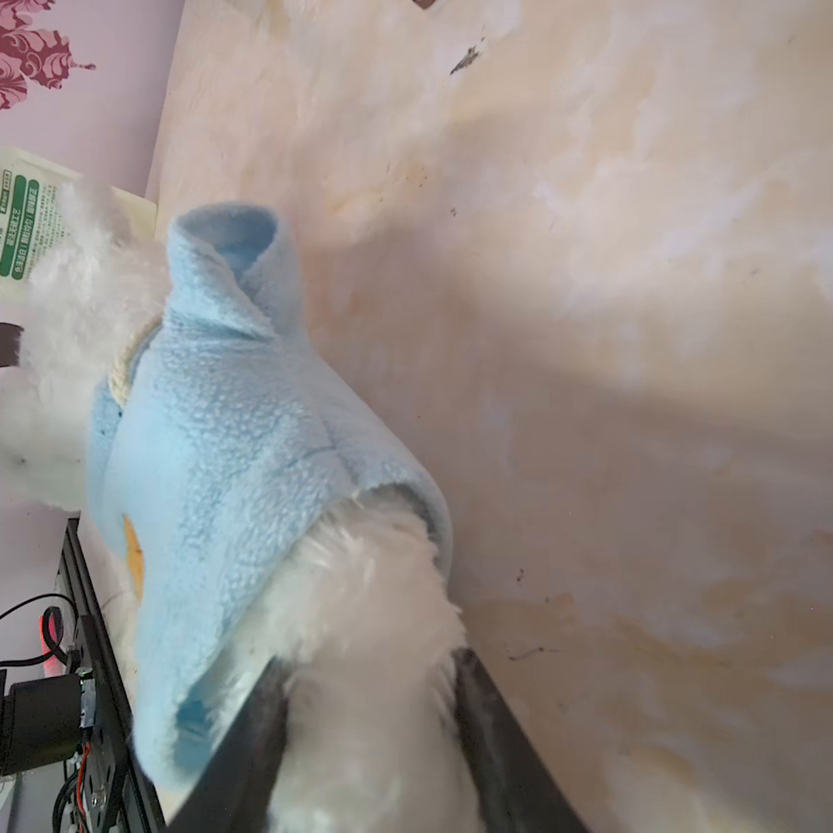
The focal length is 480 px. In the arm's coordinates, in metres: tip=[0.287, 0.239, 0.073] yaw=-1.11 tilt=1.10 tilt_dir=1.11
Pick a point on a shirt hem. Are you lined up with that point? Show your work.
Shirt hem: at (280, 545)
Spot straight below the gripper: (536, 645)
Offset right in the image ≈ -0.002 m
Offset up in the image ≈ 0.023 m
Image right, in the arm's axes = (cos(yaw), sin(yaw)) = (cos(-1.11), sin(-1.11)) = (0.445, -0.896)
Image up, in the arm's axes = (-sin(yaw), cos(yaw)) = (0.896, 0.445)
Move = offset right × image right + offset up × image up = -0.002 × (0.445, -0.896) + 0.023 × (0.896, 0.445) = (0.020, 0.012) m
Goal = tip + move = (0.287, 0.239) + (0.020, 0.012) = (0.307, 0.251) m
Distance to move = √(0.020² + 0.012²) = 0.023 m
Lined up (within 0.02 m)? 0.023 ≥ 0.02, so no
